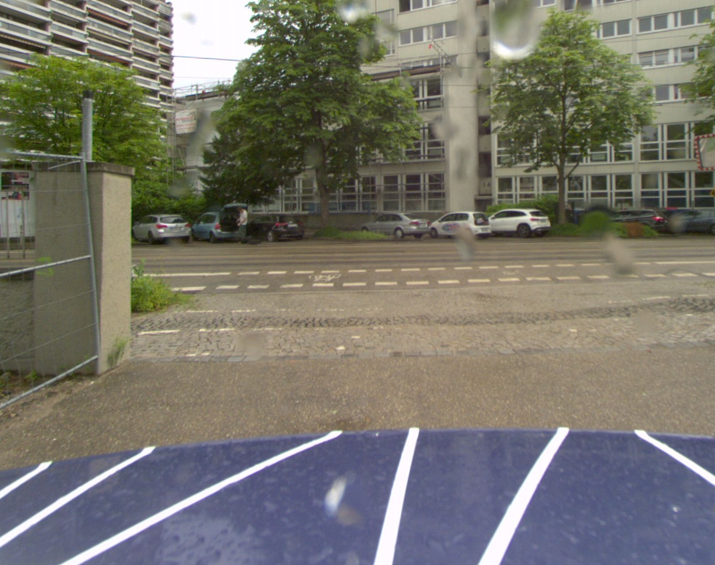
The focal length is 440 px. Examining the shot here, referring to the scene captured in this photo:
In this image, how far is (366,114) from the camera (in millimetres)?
27241

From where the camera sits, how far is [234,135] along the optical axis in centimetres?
2645

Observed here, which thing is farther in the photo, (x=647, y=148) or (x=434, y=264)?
(x=647, y=148)

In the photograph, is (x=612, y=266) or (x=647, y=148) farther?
(x=647, y=148)

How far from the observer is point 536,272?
11.4 m

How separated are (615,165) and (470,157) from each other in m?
11.5

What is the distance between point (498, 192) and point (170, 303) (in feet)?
104

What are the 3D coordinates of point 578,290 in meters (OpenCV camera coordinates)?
(4.85, 0.21, 9.26)

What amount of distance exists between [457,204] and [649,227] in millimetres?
13181

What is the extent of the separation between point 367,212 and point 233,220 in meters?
11.2

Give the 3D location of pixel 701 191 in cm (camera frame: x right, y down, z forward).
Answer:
(2561, -654, 2918)

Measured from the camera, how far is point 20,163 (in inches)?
982

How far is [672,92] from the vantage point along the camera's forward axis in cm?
2886

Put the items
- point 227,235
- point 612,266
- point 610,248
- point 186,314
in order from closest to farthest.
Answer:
point 186,314 → point 612,266 → point 610,248 → point 227,235

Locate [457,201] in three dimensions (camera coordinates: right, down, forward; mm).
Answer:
(7527, -5936, 31648)

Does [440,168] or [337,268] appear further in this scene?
[440,168]

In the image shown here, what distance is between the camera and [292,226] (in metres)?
22.9

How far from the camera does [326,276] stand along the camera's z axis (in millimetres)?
12053

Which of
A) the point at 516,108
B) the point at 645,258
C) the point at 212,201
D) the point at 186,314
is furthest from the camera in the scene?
the point at 212,201

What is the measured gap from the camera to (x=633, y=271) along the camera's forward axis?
11092mm

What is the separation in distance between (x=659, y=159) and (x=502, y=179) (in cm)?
1263

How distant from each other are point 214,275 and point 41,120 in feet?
60.1

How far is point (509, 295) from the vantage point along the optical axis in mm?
9076
